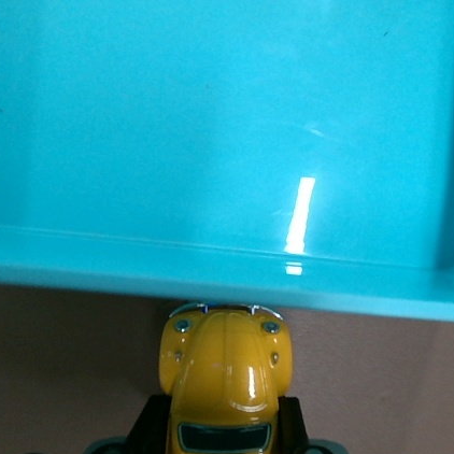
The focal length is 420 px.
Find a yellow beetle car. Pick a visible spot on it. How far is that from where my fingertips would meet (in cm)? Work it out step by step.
Where the fingertips would meet: at (223, 420), depth: about 16.4 cm
Yellow beetle car: at (226, 355), depth: about 13.3 cm
Forward = object depth - fingertip depth = 13.3 - 16.4 = -3.1 cm
Right of the fingertips: about 0.3 cm
Down from the fingertips: about -3.3 cm
Total distance = sqrt(forward^2 + right^2 + down^2) = sqrt((-3.1)^2 + 0.3^2 + (-3.3)^2) = 4.5 cm
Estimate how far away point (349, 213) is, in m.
0.187
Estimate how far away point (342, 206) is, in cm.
18.6
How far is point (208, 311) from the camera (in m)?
0.148
